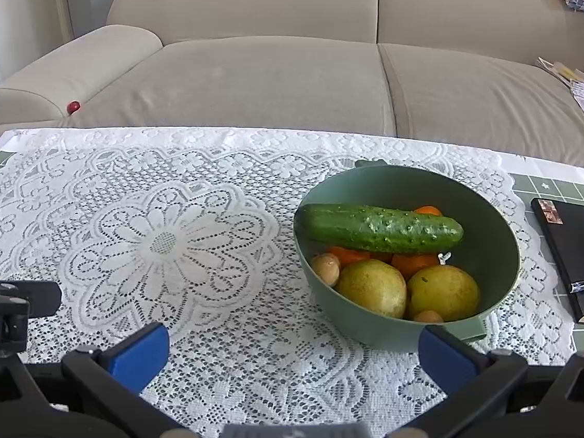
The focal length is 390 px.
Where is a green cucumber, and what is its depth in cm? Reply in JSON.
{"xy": [351, 225], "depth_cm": 30.3}
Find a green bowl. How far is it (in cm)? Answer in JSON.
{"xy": [486, 253], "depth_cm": 33.7}
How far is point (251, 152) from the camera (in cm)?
56.8
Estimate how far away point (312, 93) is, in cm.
75.0
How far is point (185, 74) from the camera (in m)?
0.844
